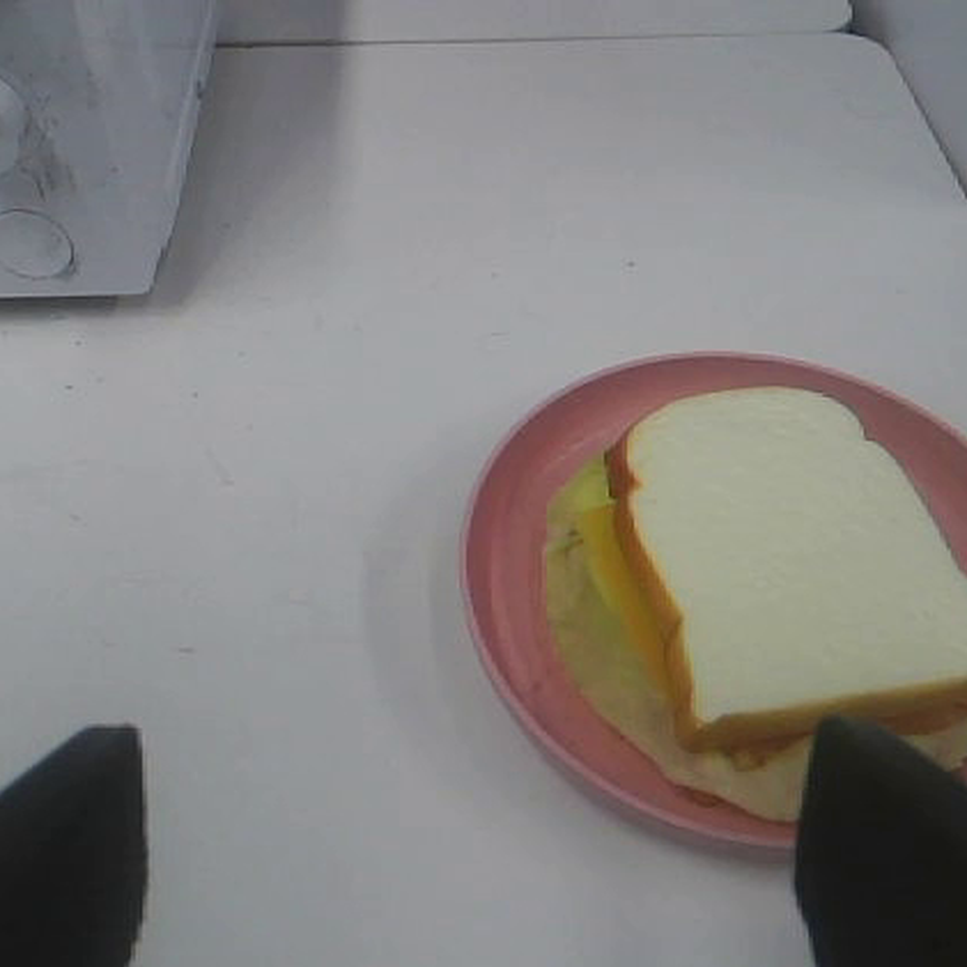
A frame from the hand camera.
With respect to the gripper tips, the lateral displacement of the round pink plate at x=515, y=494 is 2.3cm right.
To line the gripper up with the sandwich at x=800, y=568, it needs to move 11.2cm right.
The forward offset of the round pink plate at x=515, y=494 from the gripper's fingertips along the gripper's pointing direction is 30.9cm.
